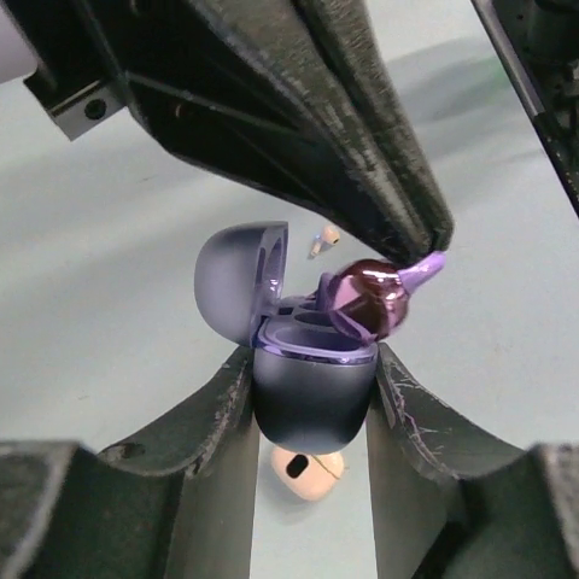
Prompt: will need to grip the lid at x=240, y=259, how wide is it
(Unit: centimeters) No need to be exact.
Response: 2 cm, roughly.

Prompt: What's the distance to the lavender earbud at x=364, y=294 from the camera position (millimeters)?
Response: About 109 mm.

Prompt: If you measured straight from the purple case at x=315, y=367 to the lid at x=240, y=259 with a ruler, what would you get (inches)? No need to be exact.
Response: I get 1 in.

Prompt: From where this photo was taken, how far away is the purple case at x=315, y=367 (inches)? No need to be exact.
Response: Roughly 4 in from the viewpoint.

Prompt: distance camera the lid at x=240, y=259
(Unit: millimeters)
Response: Maybe 112 mm.

